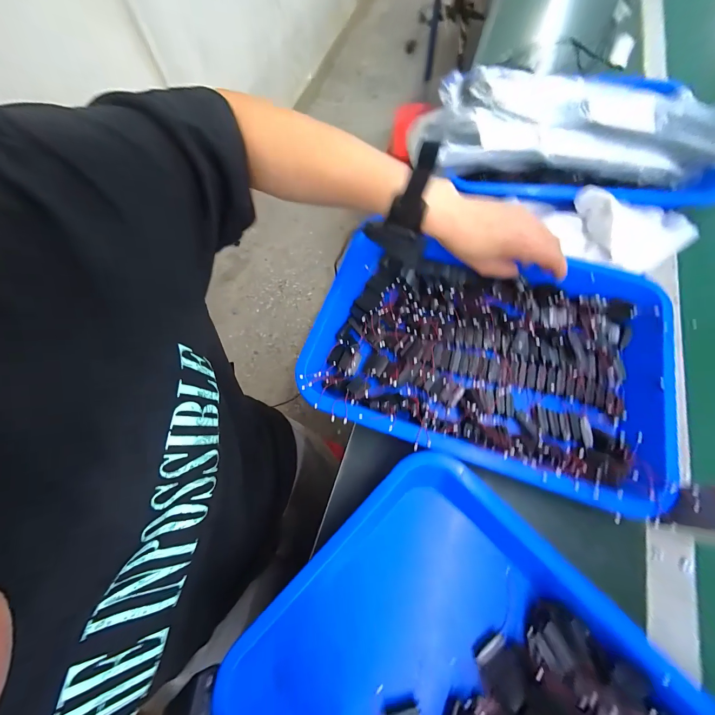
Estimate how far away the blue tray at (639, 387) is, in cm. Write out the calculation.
Opposite edges: (306, 337), (680, 470)
Physical size ≈ 44.5 cm
Size in the image = √((680 - 306)² + (470 - 337)²) = 397 px
Focal length ≈ 310 px
Distance from the camera = focal length × physical size / size in the image = 310 × 44.5 / 397 = 34.7 cm
